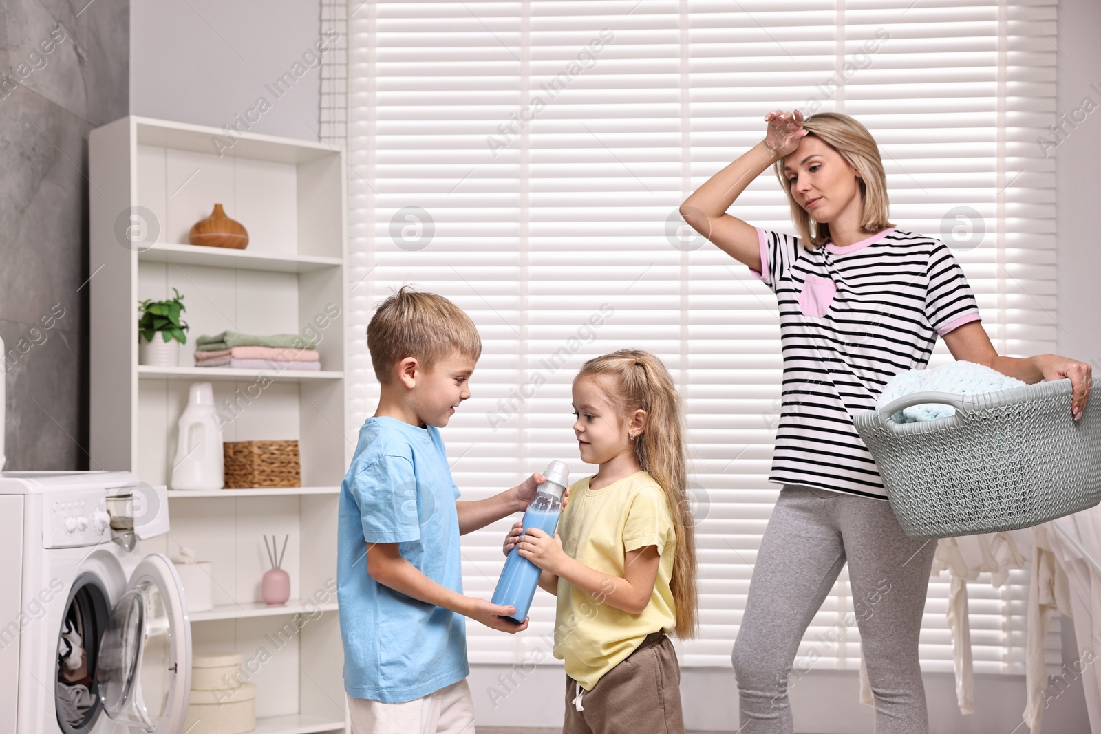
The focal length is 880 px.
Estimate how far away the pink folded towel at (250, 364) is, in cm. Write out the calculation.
Edge pixels: (196, 361), (321, 366)
True size ≈ 36.0 cm
Size in the image = sqrt((321 - 196)^2 + (366 - 361)^2) = 125 px
Distance = focal length * true size / size in the image = 880 * 36.0 / 125 = 253.4 cm
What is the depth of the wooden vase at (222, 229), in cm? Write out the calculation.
Edge pixels: (188, 236), (248, 236)
True size ≈ 17.5 cm
Size in the image = 248 - 188 = 60 px
Distance = focal length * true size / size in the image = 880 * 17.5 / 60 = 256.7 cm
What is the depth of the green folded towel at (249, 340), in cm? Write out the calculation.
Edge pixels: (196, 340), (315, 339)
True size ≈ 34.6 cm
Size in the image = sqrt((315 - 196)^2 + (340 - 339)^2) = 119 px
Distance = focal length * true size / size in the image = 880 * 34.6 / 119 = 255.9 cm
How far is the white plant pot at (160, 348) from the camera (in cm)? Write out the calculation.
Edge pixels: (138, 348), (178, 348)
True size ≈ 11.0 cm
Size in the image = 178 - 138 = 40 px
Distance = focal length * true size / size in the image = 880 * 11.0 / 40 = 242.0 cm
